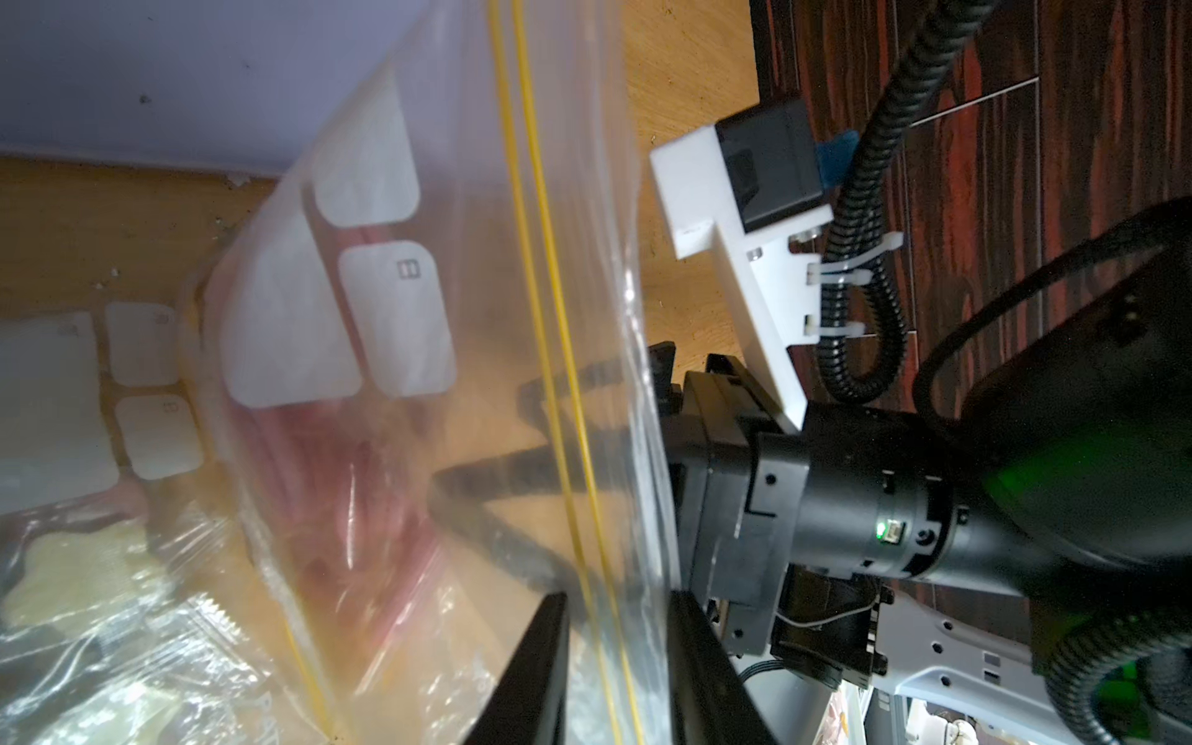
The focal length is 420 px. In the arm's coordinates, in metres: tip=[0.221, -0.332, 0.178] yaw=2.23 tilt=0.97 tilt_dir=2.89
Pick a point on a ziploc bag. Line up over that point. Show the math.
Ziploc bag: pixel (143, 627)
Going straight down, the gripper lands at: (611, 613)
Error right in the picture ≈ -0.070 m
Error up in the picture ≈ -0.023 m
Picture right, in the arm's axes = (cos(yaw), sin(yaw)) = (cos(2.23), sin(2.23)) = (-0.612, 0.790)
Picture up, in the arm's axes = (-sin(yaw), cos(yaw)) = (-0.790, -0.612)
Move = error right × picture right + error up × picture up = -0.070 × (-0.612, 0.790) + (-0.023) × (-0.790, -0.612) = (0.061, -0.041) m
Goal = tip + move = (0.221, -0.332) + (0.061, -0.041) = (0.282, -0.373) m
Length of the move = √(0.061² + (-0.041)²) = 0.073 m
Lined up before the move (within 0.02 m)? 0.073 ≥ 0.02, so no
